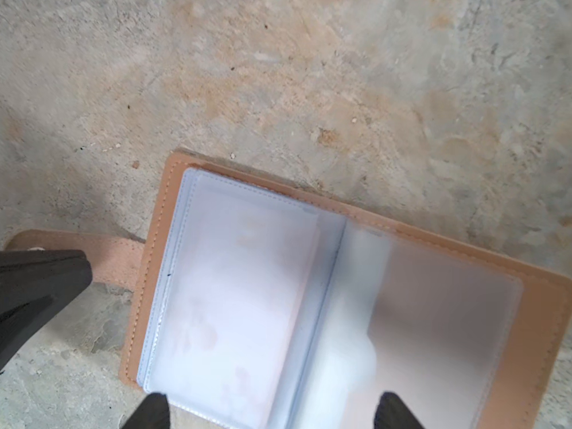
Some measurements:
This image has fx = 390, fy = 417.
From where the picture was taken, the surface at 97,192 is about 18.1 centimetres away.
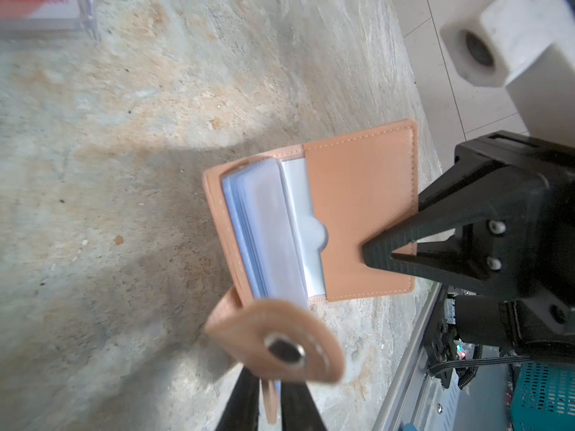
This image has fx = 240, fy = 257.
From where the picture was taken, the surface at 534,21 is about 10.7 centimetres away.
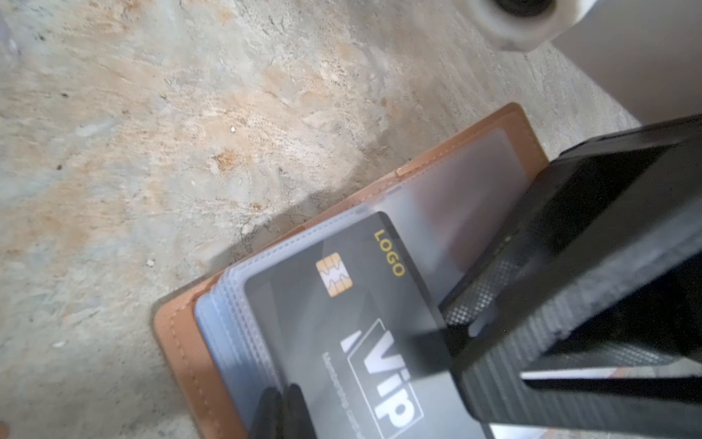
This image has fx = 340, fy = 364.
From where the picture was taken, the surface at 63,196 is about 7.4 centimetres away.
